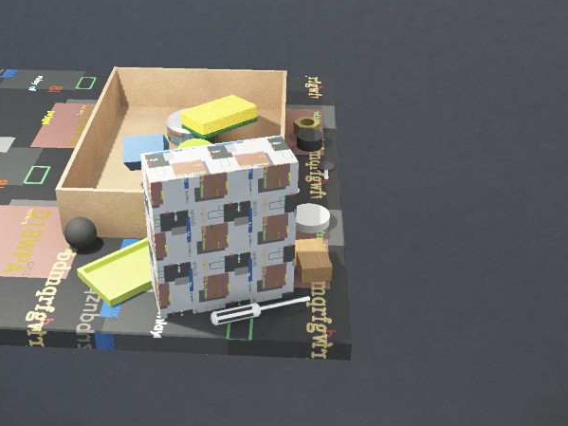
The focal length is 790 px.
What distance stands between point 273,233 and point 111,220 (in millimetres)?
261

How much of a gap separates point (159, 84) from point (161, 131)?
0.332 feet

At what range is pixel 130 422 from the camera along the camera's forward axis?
186.3cm

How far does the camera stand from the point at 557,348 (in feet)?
6.970

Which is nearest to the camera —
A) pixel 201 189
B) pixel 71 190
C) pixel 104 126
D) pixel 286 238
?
pixel 201 189

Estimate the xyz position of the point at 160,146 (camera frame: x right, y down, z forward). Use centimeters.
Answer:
(-17.5, -9.4, 111.8)

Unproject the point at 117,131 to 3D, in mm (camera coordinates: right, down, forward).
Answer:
(-281, -137, 1323)

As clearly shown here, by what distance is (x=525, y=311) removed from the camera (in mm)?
2244

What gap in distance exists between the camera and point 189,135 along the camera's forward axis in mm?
1261

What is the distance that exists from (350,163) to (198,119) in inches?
67.61

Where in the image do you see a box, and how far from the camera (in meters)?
[221, 224], 0.892 meters

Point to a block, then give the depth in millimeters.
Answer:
(141,146), 1119 millimeters

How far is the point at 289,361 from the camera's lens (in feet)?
6.723

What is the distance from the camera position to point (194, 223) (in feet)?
2.886

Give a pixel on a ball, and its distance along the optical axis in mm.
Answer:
(80,232), 1026 mm

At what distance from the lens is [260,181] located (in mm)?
876

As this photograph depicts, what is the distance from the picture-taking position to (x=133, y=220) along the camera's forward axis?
1.060 metres

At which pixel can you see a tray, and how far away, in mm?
(119, 273), 1007 mm

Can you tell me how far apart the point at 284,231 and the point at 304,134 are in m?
0.401

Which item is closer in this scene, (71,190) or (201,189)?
(201,189)

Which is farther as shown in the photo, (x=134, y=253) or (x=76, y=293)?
(x=134, y=253)
